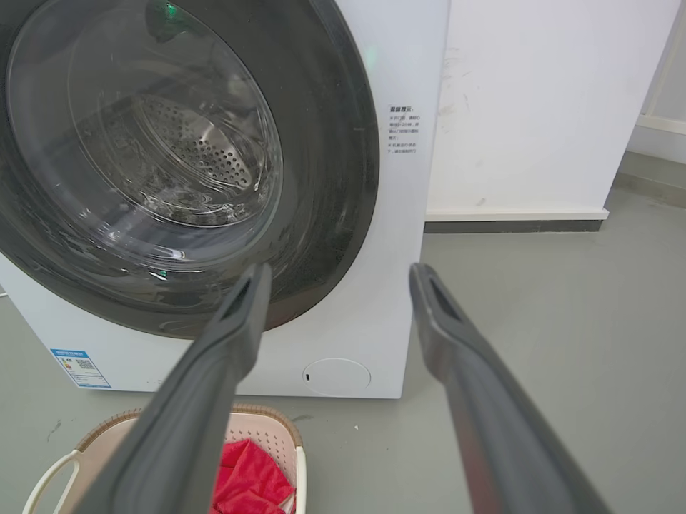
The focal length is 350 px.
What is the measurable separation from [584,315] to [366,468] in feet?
1.947

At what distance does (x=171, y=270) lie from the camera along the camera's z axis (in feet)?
1.476

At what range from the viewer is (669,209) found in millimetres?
1137

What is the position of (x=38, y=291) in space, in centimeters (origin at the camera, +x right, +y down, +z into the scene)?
(-45.2, 5.2, 50.0)

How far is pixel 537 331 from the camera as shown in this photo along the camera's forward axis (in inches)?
30.11

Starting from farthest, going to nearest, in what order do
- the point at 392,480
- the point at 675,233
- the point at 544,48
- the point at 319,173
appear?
the point at 675,233 > the point at 544,48 > the point at 392,480 > the point at 319,173

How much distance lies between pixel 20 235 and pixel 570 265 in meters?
1.134

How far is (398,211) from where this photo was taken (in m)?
0.402

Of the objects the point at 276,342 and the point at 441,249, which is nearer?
the point at 276,342

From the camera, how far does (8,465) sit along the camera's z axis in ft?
1.856

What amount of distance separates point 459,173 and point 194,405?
104.1 cm

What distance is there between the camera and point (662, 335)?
28.97 inches

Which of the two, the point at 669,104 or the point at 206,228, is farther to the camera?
the point at 669,104

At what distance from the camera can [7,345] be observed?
2.603 feet

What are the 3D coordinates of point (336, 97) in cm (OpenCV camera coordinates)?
(-0.6, -13.6, 29.6)

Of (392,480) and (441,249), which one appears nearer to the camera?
(392,480)

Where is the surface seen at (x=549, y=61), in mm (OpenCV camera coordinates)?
(482, -458, 817)

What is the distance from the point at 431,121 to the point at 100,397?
771mm

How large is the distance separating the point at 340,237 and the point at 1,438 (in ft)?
2.492

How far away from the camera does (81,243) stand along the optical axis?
43.2 cm

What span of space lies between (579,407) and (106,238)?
79.7cm

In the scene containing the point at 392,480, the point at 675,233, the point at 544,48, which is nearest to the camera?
the point at 392,480

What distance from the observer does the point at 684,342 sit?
2.357 ft
